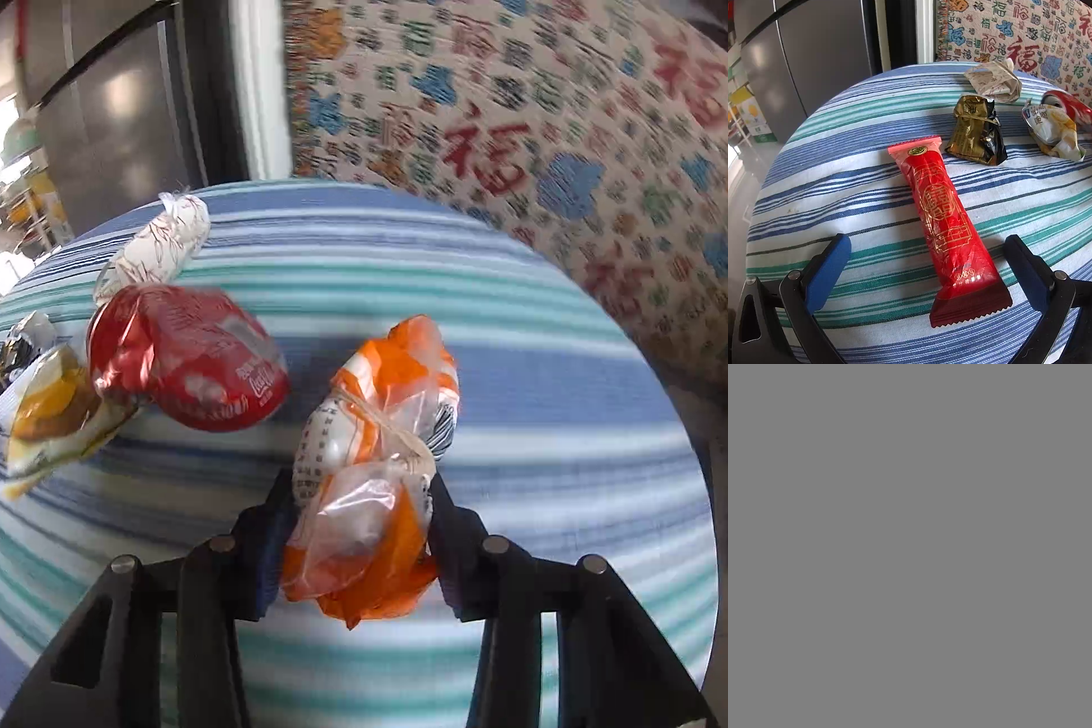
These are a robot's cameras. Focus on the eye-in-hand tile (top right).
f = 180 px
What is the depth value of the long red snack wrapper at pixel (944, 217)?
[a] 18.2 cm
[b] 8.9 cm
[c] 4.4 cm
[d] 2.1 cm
[b]
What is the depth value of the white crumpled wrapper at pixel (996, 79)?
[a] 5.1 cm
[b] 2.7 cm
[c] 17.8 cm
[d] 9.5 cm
[c]
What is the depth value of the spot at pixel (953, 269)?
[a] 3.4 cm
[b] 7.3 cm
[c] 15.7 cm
[b]
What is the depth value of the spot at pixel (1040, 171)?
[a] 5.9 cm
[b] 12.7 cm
[b]
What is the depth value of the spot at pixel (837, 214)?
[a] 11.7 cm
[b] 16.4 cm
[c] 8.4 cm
[a]
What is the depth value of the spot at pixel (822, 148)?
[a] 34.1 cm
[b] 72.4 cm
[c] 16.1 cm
[c]
